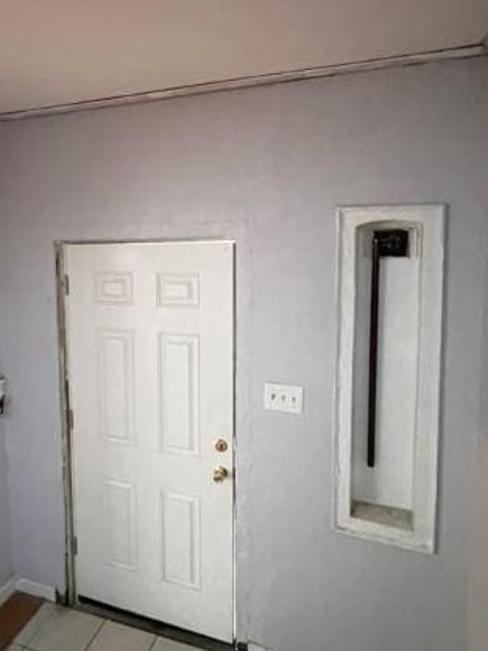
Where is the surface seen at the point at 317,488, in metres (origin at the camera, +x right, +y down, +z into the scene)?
(0.27, 0.64, 2.12)

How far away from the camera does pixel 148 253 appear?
212cm

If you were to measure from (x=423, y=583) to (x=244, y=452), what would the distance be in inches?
31.6

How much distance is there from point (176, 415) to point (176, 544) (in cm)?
64

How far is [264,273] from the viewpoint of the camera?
201cm

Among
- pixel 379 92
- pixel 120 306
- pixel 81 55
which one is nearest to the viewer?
pixel 81 55

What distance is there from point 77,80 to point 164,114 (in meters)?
0.40

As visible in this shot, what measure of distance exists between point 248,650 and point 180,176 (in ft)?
6.96

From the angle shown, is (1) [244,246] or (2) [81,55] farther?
(1) [244,246]

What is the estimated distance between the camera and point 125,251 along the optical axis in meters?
2.14

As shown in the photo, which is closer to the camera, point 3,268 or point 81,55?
point 81,55

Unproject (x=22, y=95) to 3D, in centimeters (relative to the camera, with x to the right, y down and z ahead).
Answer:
(-92, -96, 183)

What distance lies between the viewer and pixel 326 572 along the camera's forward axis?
2.18 meters

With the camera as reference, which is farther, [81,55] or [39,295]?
[39,295]

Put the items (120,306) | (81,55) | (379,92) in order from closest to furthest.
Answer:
(81,55) → (379,92) → (120,306)

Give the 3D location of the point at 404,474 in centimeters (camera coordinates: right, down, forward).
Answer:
(62, 58, 216)

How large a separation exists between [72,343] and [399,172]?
1607 mm

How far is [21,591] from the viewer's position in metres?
2.62

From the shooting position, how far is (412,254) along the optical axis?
1.97 m

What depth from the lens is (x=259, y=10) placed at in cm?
127

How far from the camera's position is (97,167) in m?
2.07

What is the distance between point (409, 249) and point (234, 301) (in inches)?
27.4

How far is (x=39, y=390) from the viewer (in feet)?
7.78
